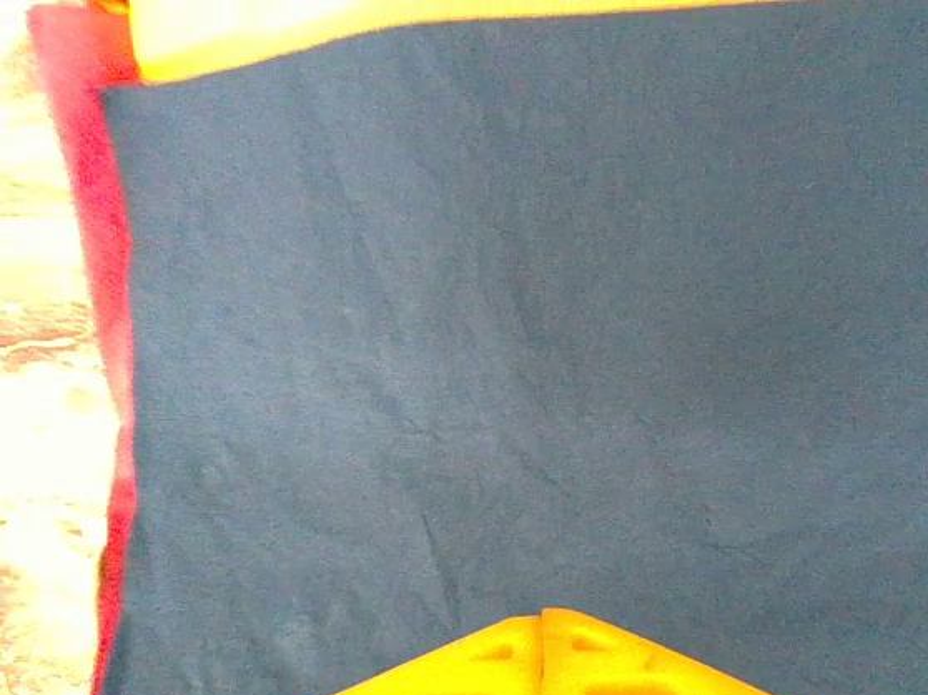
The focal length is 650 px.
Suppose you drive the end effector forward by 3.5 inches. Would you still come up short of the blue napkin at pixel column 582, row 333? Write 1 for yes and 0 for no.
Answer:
0
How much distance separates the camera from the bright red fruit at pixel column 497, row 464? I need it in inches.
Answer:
no bright red fruit in view
